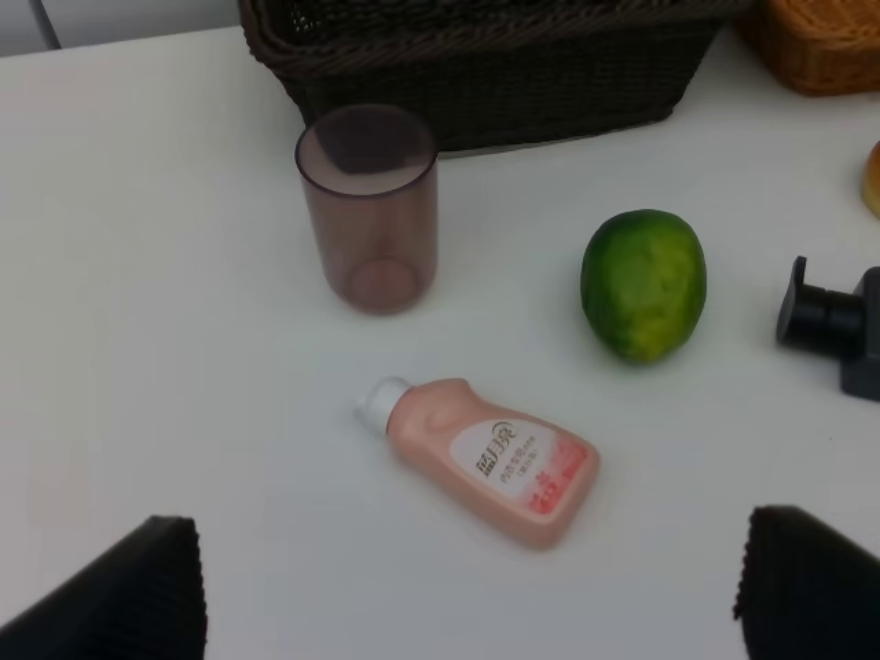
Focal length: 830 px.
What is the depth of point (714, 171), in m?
0.53
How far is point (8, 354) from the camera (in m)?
0.45
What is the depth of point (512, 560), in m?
0.38
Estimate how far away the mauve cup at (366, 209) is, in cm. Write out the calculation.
Actual size ≈ 10.9 cm
Edges: (366, 105), (366, 311)
Size in the image = 311 − 105 = 206 px
Distance = focal length × actual size ÷ size in the image = 830 × 10.9 ÷ 206 = 43.9 cm
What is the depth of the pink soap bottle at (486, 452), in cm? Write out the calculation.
Actual size ≈ 11.1 cm
Edges: (374, 388), (578, 505)
Size in the image = √((578 − 374)² + (505 − 388)²) = 235 px
Distance = focal length × actual size ÷ size in the image = 830 × 11.1 ÷ 235 = 39.2 cm
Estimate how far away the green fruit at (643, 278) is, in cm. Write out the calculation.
Actual size ≈ 7.9 cm
Edges: (643, 211), (643, 362)
Size in the image = 362 − 211 = 151 px
Distance = focal length × actual size ÷ size in the image = 830 × 7.9 ÷ 151 = 43.4 cm
